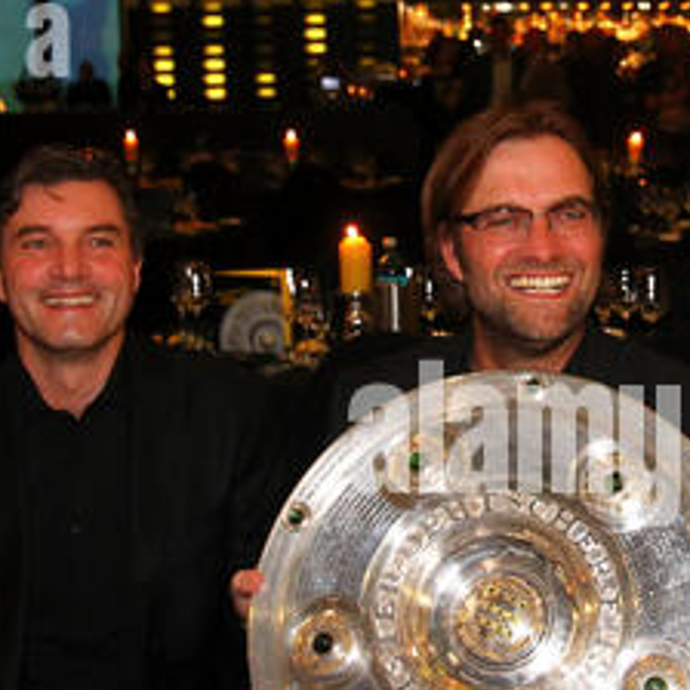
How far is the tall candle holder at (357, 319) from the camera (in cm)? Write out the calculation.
Opposite edges: (357, 290), (357, 338)
Actual size ≈ 16.7 cm
Size in the image = 338 − 290 = 48 px
Focal length ≈ 1370 px
Depth = focal length × actual size ÷ size in the image = 1370 × 16.7 ÷ 48 = 476.6 cm
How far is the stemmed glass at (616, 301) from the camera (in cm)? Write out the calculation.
Opposite edges: (627, 266), (610, 333)
Actual size ≈ 23.7 cm
Size in the image = √((627 − 610)² + (333 − 266)²) = 69 px
Depth = focal length × actual size ÷ size in the image = 1370 × 23.7 ÷ 69 = 470.6 cm
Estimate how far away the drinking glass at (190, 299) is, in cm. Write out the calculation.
Opposite edges: (194, 260), (189, 346)
Actual size ≈ 30.1 cm
Size in the image = √((194 − 189)² + (346 − 260)²) = 86 px
Depth = focal length × actual size ÷ size in the image = 1370 × 30.1 ÷ 86 = 479.5 cm
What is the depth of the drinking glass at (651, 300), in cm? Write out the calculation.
Opposite edges: (651, 266), (651, 327)
Actual size ≈ 20.6 cm
Size in the image = 327 − 266 = 61 px
Depth = focal length × actual size ÷ size in the image = 1370 × 20.6 ÷ 61 = 462.7 cm
